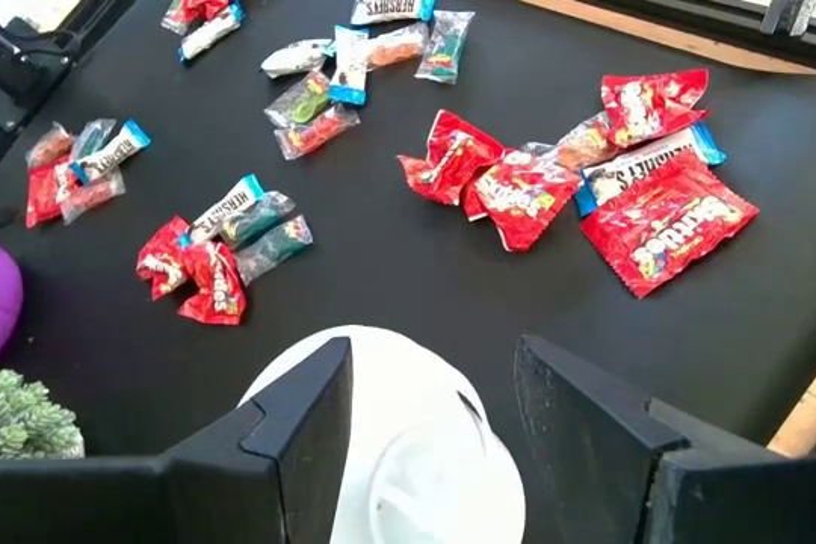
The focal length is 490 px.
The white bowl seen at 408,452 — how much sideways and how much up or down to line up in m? Adjust 0.002 metres to the left and 0.172 metres down.
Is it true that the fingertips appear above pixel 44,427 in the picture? Yes.
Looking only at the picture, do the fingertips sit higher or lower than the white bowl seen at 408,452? In the picture, the fingertips appear higher than the white bowl seen at 408,452.
